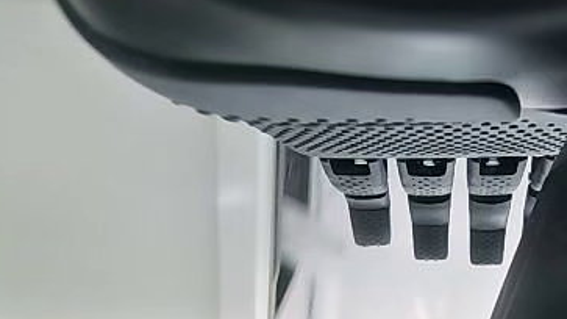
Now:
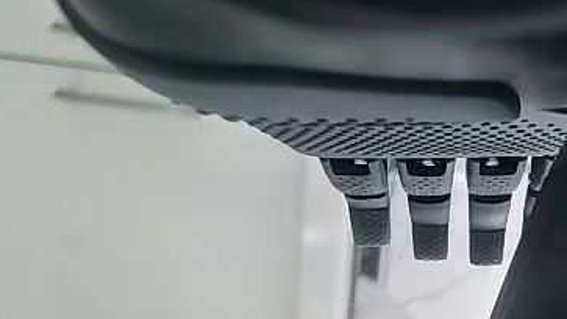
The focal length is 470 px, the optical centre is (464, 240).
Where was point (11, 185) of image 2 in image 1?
out of view
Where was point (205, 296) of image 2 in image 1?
[116, 216]
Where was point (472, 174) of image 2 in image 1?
on the gripper
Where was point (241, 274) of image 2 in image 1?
[154, 192]
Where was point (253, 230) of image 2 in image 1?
[165, 143]
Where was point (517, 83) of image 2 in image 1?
on the gripper
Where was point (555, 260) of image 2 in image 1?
on the gripper
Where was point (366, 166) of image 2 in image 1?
on the gripper
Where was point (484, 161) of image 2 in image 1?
on the gripper
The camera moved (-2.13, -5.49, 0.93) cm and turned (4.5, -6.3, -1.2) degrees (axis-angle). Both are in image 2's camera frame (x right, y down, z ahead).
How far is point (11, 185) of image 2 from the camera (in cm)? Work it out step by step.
Match in image 1: out of view, so can't triangulate
Depth by eye ≈ 48.9 cm
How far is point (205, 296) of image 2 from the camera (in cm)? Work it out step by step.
Match in image 1: (116, 216)
Lens distortion: small
Corrected for the turn = (116, 216) rotated by (-4.5, 6.3, 1.2) degrees = (191, 247)
Disparity in y = 247 - 296 = -49 px
Pixels from centre = 247 - 240 = 7 px
Depth = (focal length · move down - pixels from centre · move ahead) / disparity = (470 · (-5.49) - 7 · 0.93) / (-49) = (-2580.3 - 6.51) / (-49) = -2586.81 / (-49) = 52.8 cm
